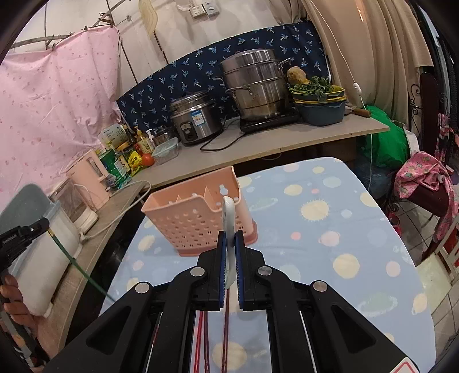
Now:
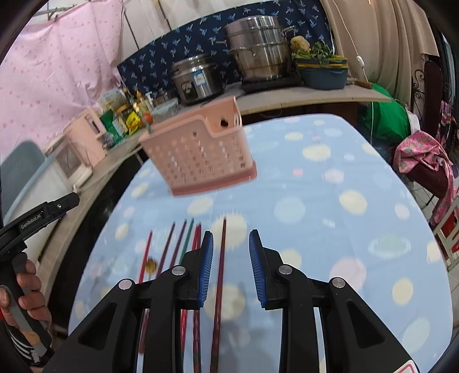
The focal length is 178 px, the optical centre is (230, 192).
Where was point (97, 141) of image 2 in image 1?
[100, 183]
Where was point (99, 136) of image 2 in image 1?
[101, 179]
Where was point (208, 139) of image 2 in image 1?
[209, 214]
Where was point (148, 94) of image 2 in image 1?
[149, 131]
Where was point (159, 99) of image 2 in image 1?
[160, 137]
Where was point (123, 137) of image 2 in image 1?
[126, 177]
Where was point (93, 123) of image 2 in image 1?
[96, 165]
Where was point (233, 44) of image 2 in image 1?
[230, 82]
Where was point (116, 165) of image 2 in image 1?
[120, 215]
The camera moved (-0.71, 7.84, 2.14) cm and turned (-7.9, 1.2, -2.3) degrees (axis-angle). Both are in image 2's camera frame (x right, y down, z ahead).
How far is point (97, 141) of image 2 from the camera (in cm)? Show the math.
Match in image 1: (100, 183)
Lens distortion: too large to triangulate
Estimated depth ≈ 60.6 cm
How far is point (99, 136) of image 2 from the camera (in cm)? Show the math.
Match in image 1: (101, 179)
Lens distortion: too large to triangulate
Estimated depth ≈ 60.2 cm
